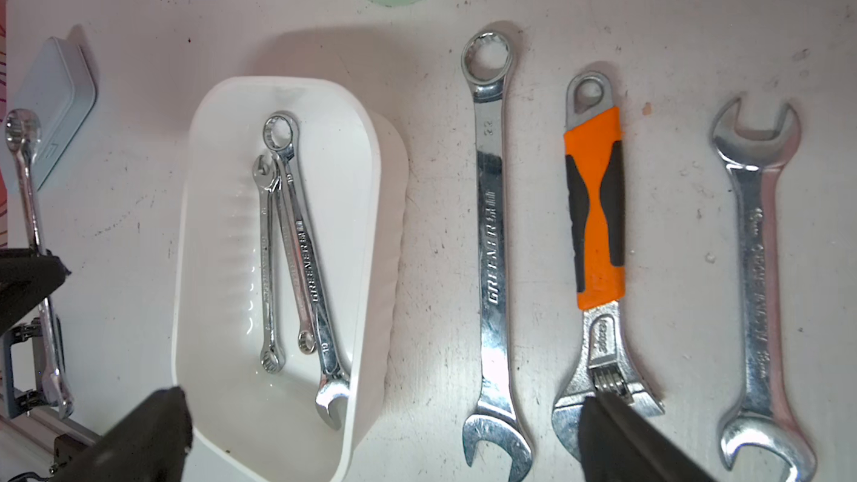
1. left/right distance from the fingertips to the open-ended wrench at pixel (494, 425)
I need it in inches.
right by 2.4
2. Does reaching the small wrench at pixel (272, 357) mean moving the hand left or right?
left
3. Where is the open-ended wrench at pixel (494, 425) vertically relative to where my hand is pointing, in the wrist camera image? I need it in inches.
down by 6.0
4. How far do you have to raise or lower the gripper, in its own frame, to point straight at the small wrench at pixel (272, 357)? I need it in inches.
down by 7.4
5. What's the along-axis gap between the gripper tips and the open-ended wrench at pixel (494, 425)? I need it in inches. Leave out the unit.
4.0
